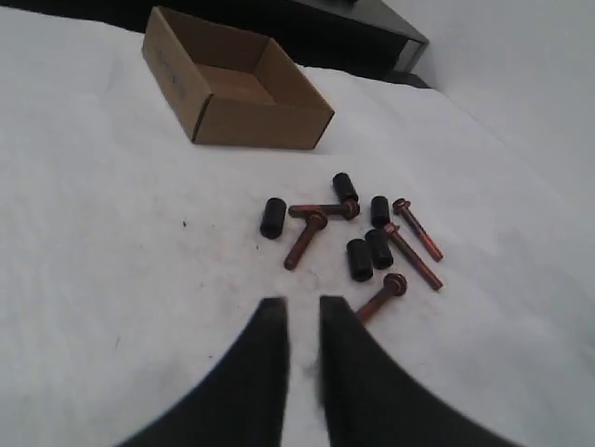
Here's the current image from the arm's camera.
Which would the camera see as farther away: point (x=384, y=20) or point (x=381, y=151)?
Point (x=384, y=20)

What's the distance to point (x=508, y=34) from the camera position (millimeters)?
Around 778 mm

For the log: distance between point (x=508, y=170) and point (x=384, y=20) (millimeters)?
Around 357 mm

